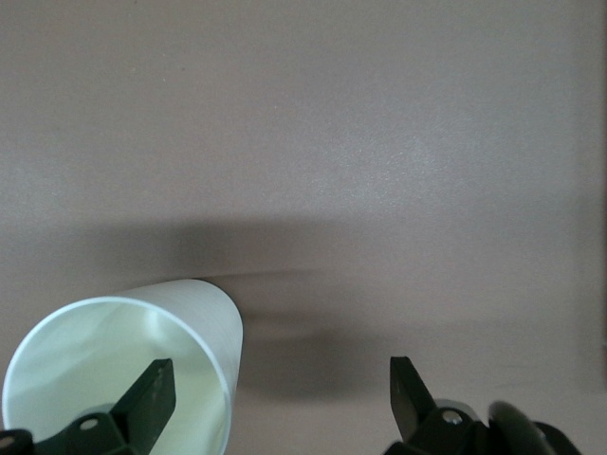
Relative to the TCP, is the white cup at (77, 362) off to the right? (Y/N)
N

